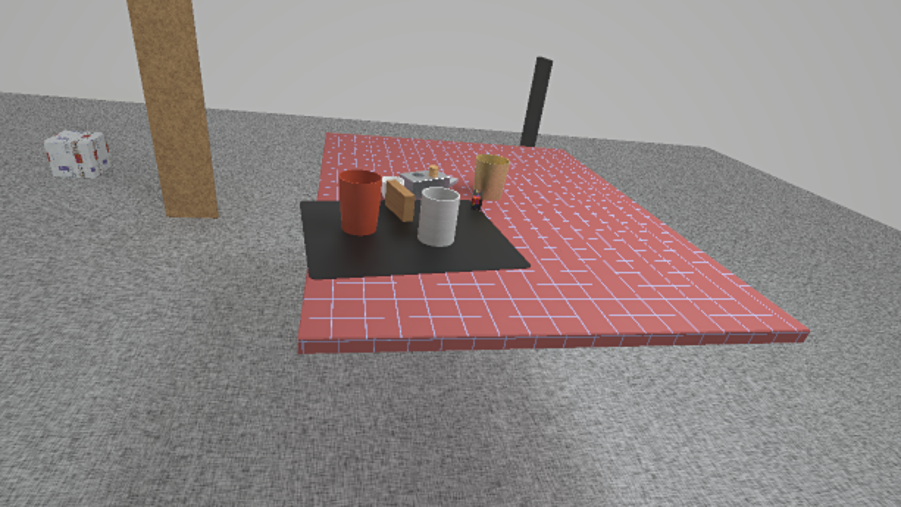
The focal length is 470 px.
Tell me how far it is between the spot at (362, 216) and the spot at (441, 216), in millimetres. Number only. 149
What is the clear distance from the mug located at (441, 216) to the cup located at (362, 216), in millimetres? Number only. 77
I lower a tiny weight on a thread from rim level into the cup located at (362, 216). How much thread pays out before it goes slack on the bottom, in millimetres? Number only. 100
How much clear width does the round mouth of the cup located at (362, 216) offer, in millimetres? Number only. 77
